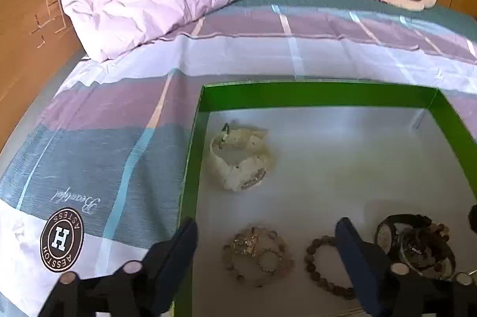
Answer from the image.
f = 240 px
(1) What's the minimum gripper opening that fits around the white watch near [240, 160]?
Solution: 5.7 cm
(2) How far is the shallow tray near [320, 94] from the white watch near [240, 160]?
Solution: 10.8 cm
(3) How far does the white watch near [240, 160] lie from the point of view of this shot?
Solution: 21.4 cm
